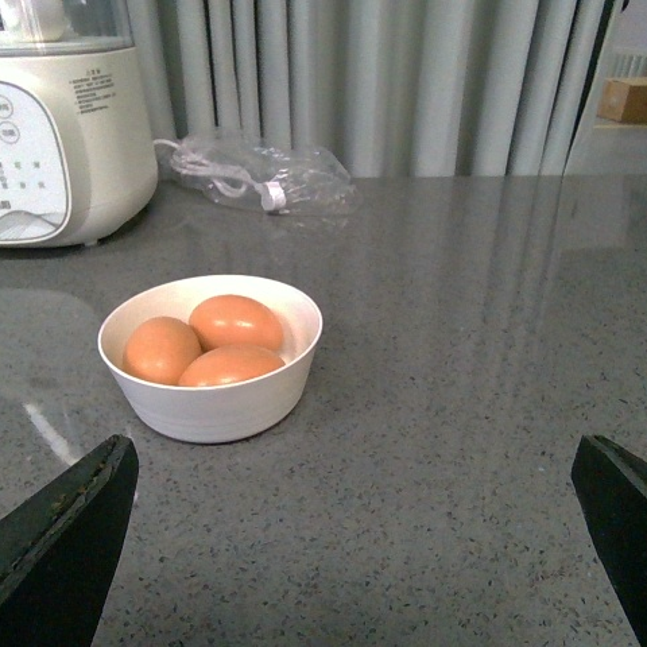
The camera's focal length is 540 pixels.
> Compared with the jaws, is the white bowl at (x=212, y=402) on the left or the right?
Left, judging by the image.
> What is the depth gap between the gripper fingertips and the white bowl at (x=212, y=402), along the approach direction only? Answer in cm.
Roughly 12 cm.
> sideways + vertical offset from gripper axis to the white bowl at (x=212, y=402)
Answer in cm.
You'd move 5 cm left and 8 cm down.
